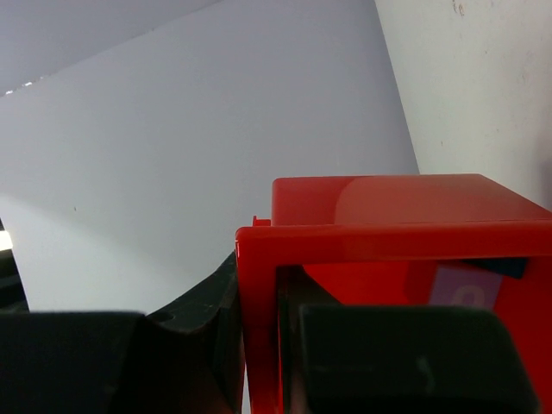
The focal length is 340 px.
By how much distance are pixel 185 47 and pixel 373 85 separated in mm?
307

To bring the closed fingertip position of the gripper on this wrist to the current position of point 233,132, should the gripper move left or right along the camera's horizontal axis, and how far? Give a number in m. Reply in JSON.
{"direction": "left", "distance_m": 0.071}

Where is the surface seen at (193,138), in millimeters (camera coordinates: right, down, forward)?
(-150, -122, 575)

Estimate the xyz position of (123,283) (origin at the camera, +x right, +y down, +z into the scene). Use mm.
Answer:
(-320, 149, 678)

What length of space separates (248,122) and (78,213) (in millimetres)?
401

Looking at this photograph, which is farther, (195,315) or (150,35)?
(150,35)

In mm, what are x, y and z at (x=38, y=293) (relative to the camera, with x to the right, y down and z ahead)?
(-537, 185, 734)

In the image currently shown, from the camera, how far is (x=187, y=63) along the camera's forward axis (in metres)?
0.549

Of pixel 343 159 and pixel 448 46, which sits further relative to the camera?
pixel 343 159

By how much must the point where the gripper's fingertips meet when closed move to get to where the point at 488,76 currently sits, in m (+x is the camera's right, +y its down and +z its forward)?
(0.112, -0.091, 0.018)

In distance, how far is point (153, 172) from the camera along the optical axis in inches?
23.93

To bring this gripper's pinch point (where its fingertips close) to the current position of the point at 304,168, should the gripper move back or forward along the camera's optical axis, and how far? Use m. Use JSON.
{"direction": "forward", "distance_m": 0.394}

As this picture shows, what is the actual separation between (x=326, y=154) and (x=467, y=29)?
349 millimetres

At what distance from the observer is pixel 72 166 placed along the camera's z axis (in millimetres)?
646

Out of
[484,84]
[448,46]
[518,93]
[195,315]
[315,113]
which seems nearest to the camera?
[195,315]

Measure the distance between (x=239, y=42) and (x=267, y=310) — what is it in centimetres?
51.8

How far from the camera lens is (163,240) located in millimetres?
636

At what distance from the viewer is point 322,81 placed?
505mm

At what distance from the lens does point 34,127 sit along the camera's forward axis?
2.114 feet

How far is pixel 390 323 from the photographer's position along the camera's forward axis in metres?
0.033

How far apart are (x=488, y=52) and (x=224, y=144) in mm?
449

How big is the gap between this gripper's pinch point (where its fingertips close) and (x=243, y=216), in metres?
0.442

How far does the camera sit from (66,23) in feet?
1.846

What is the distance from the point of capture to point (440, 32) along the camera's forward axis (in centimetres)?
22.7

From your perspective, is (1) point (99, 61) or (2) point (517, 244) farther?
(1) point (99, 61)

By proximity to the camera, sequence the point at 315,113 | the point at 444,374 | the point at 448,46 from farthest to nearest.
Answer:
1. the point at 315,113
2. the point at 448,46
3. the point at 444,374

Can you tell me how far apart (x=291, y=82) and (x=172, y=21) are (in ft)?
0.724
